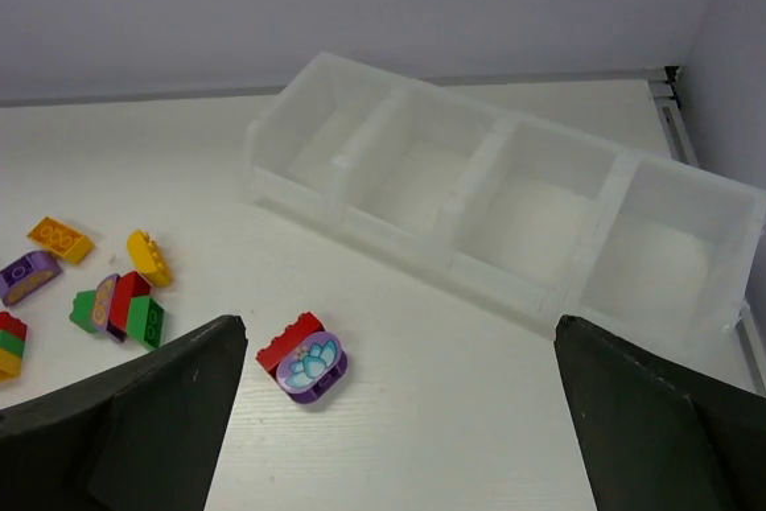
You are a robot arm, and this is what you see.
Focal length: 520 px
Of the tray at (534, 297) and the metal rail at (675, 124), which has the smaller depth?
tray
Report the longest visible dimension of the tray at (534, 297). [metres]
0.477
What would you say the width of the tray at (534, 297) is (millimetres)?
190
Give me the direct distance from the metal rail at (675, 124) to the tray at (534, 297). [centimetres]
32.7
